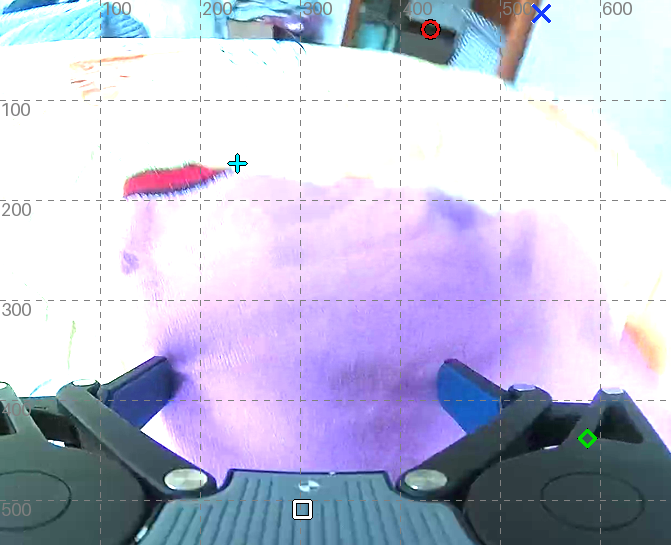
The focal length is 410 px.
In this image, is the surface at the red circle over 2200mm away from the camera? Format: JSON {"result": true}
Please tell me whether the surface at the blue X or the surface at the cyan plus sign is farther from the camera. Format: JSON {"result": "surface at the blue X"}
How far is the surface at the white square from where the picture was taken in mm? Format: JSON {"result_mm": 52}
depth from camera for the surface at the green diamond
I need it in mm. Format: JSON {"result_mm": 66}
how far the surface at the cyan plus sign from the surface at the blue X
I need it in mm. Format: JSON {"result_mm": 1278}
